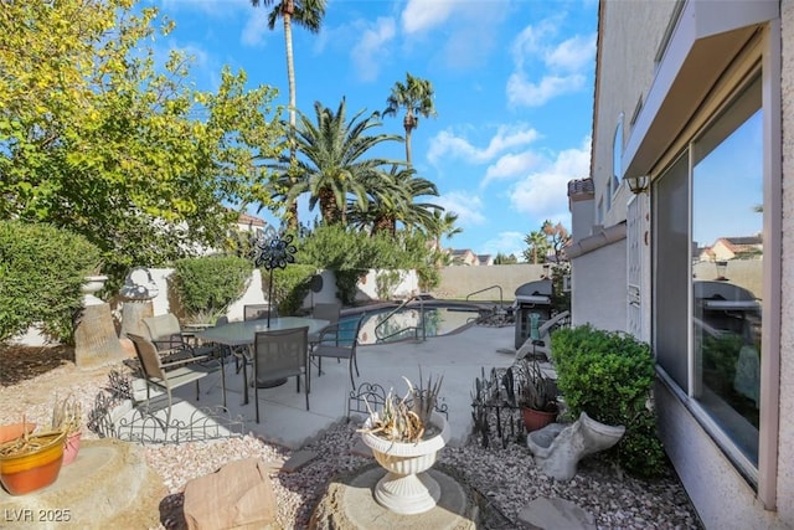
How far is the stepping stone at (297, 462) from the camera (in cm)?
352.0
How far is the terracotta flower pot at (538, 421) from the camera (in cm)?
377.0
